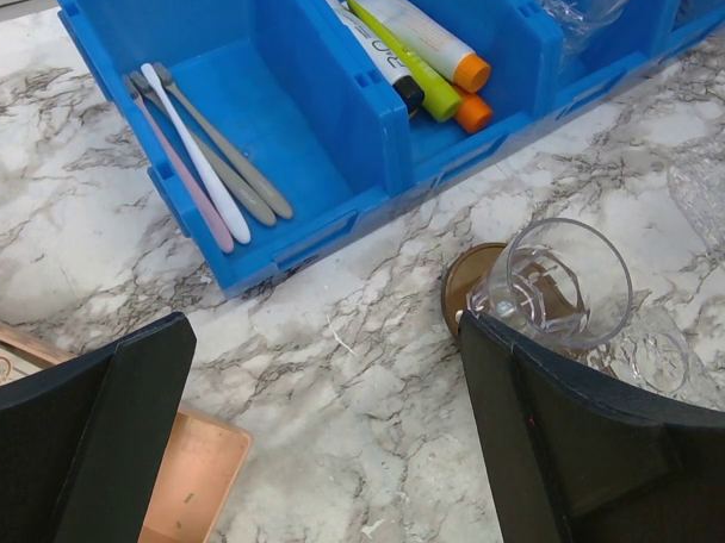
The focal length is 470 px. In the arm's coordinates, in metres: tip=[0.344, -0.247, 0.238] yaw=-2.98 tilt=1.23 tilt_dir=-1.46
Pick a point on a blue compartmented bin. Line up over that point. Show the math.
Blue compartmented bin: pixel (252, 43)
Where the gripper would land: (296, 388)
Error right in the picture ~ -0.053 m
Error up in the picture ~ 0.312 m
Picture right, in the arm's axes = (cos(yaw), sin(yaw)) = (cos(-2.98), sin(-2.98)) = (-0.987, -0.161)
Picture up, in the arm's axes = (-sin(yaw), cos(yaw)) = (0.161, -0.987)
Move = error right * picture right + error up * picture up = -0.053 * (-0.987, -0.161) + 0.312 * (0.161, -0.987) = (0.103, -0.299) m
New position = tip + move = (0.344, -0.247) + (0.103, -0.299) = (0.447, -0.546) m
Distance to move = sqrt(0.103**2 + (-0.299)**2) = 0.316 m
Lined up to begin with (within 0.02 m)? 0.316 >= 0.02, so no
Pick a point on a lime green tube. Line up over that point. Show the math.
Lime green tube: pixel (442, 101)
Where the gripper would land: (296, 388)
Error right in the picture ~ 0.117 m
Error up in the picture ~ 0.238 m
Picture right, in the arm's axes = (cos(yaw), sin(yaw)) = (cos(-2.98), sin(-2.98)) = (-0.987, -0.161)
Picture up, in the arm's axes = (-sin(yaw), cos(yaw)) = (0.161, -0.987)
Move = error right * picture right + error up * picture up = 0.117 * (-0.987, -0.161) + 0.238 * (0.161, -0.987) = (-0.077, -0.254) m
New position = tip + move = (0.344, -0.247) + (-0.077, -0.254) = (0.267, -0.501) m
Distance to move = sqrt((-0.077)**2 + (-0.254)**2) = 0.265 m
Lined up to begin with (within 0.02 m)? 0.265 >= 0.02, so no
